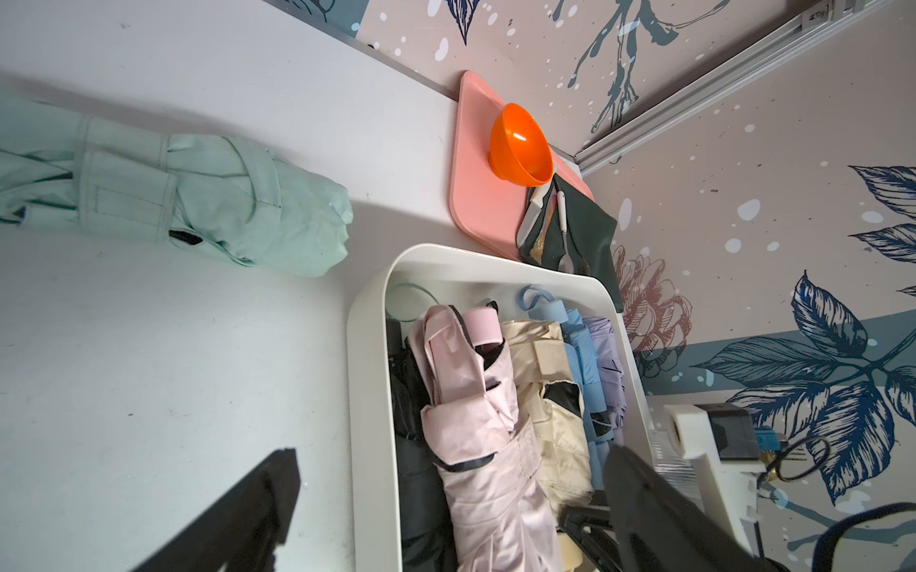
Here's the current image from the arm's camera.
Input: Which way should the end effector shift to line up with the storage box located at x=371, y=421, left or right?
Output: Left
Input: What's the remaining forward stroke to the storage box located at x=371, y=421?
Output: ~3.2 in
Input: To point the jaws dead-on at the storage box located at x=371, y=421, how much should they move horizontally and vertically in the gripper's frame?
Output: Left: 2.0 in, down: 3.1 in
